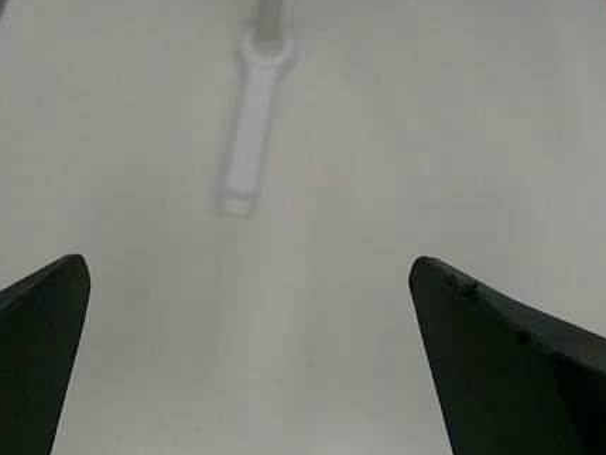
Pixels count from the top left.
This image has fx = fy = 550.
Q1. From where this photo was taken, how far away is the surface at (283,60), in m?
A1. approximately 0.56 m

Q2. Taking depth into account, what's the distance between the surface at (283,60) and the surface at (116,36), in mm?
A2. approximately 194 mm

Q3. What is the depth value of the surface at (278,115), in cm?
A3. approximately 57 cm

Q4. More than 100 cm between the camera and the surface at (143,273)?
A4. no

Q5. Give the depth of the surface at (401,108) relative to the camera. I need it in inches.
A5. approximately 23 in

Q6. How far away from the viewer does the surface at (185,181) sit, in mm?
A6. approximately 539 mm

